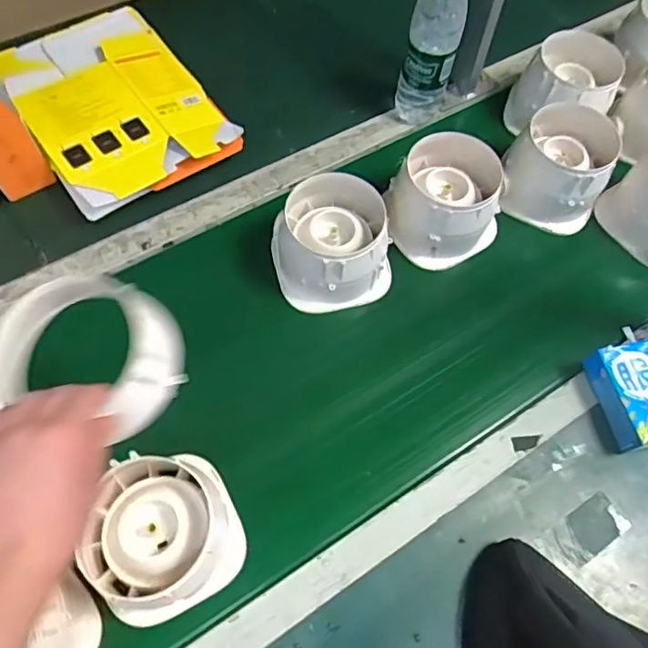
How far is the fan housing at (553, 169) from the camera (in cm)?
73.1
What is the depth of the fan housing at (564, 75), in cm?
80.2
